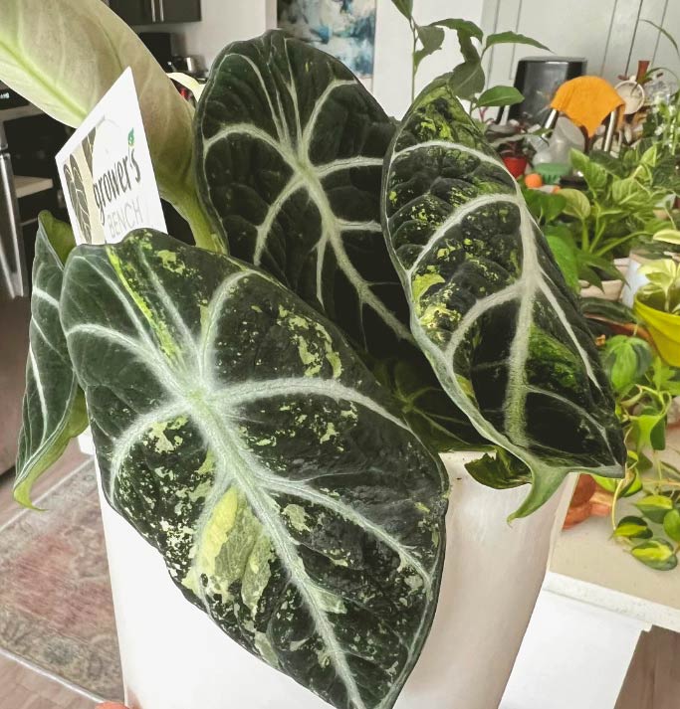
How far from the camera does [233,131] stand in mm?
275

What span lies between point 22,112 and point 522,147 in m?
1.50

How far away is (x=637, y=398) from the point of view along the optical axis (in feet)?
2.22

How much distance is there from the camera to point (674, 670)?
1.31 metres

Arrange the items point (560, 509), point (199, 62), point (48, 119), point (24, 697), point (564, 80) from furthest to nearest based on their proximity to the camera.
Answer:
point (199, 62) → point (564, 80) → point (48, 119) → point (24, 697) → point (560, 509)

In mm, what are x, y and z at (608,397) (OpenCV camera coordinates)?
(93, 15, 234)

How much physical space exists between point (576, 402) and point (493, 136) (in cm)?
161

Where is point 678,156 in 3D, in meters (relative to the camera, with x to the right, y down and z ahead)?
(0.73, -0.42, 1.46)

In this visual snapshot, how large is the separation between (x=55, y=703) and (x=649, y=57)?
4.39 meters

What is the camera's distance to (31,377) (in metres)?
0.32

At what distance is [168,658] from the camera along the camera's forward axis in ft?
0.97

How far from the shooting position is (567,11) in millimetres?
4078

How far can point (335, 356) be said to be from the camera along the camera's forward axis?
21 centimetres

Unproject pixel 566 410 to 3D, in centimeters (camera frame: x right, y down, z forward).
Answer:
(7, 2, 22)

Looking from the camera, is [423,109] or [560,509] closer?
[423,109]

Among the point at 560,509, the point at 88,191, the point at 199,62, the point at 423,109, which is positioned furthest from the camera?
the point at 199,62

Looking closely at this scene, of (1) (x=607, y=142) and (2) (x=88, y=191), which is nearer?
(2) (x=88, y=191)

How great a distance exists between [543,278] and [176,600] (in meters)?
0.19

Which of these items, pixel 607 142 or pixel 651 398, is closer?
pixel 651 398

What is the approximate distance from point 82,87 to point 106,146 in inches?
1.4

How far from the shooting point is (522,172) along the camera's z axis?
153 cm

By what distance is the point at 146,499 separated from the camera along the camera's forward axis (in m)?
0.21

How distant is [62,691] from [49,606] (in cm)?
19
